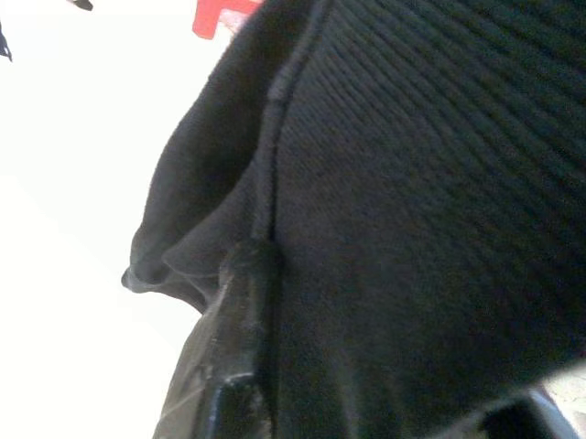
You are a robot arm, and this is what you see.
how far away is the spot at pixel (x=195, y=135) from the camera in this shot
Looks like 114 millimetres.
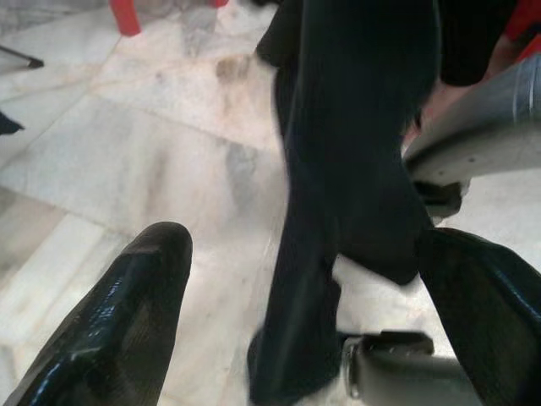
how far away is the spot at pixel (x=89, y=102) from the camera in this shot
Looks like 902 millimetres.
